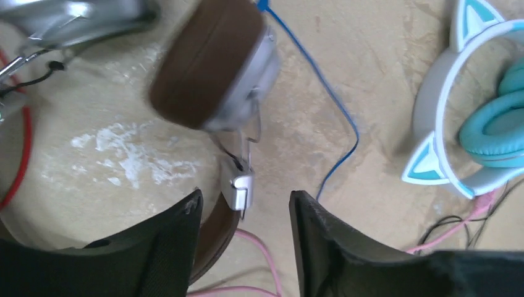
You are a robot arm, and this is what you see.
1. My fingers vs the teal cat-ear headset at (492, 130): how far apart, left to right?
Approximately 9.1 inches right.
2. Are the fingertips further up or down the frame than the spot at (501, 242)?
In the frame, the fingertips appear further up.
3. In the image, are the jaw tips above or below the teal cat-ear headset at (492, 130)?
The jaw tips appear below the teal cat-ear headset at (492, 130) in the image.
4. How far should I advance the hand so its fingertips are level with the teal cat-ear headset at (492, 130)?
Something like 4.3 inches.
